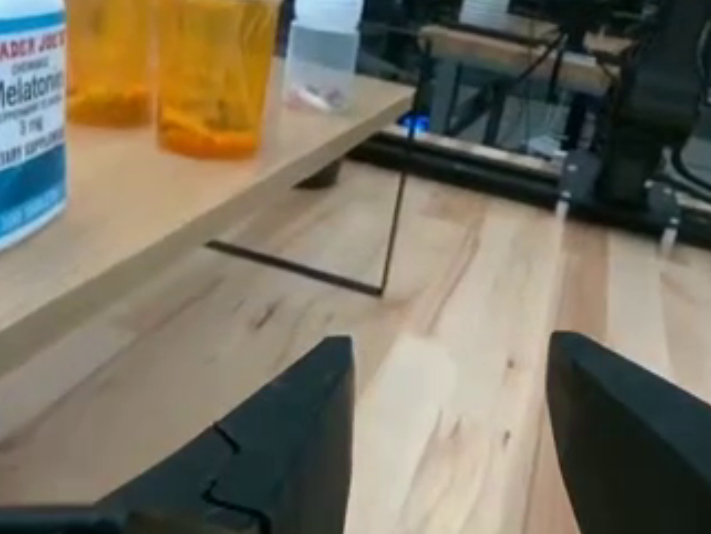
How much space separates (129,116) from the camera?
0.284 meters

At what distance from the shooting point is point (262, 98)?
0.273 m

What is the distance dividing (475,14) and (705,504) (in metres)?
2.329

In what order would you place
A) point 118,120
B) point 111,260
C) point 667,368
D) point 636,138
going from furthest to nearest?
point 636,138 > point 667,368 > point 118,120 > point 111,260

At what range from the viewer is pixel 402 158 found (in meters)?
0.787

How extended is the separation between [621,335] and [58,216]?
1.368ft

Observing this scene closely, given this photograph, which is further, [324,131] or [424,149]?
[424,149]

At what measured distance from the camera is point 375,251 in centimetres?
57.7

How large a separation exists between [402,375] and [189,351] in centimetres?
12.3

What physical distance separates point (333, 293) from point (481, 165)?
1.167 feet

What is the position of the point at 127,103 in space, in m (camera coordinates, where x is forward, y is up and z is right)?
(0.282, 0.064, -0.089)

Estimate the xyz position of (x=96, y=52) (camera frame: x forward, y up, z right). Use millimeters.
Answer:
(268, 80, -96)

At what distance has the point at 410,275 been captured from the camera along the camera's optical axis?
0.548 meters

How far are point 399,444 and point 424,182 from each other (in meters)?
0.433

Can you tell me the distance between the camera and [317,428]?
3.02 inches

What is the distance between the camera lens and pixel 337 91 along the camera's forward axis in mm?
368

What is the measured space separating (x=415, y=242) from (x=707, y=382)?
25.0 centimetres

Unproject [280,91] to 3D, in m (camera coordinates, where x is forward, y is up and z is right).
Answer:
(0.376, 0.092, -0.039)

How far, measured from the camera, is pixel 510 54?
2043 mm

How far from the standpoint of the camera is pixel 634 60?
65.9 cm

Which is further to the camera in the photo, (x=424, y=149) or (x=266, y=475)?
(x=424, y=149)

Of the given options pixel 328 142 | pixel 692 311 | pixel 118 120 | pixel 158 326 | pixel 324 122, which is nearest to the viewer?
pixel 118 120

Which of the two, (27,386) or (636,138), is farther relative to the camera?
(636,138)
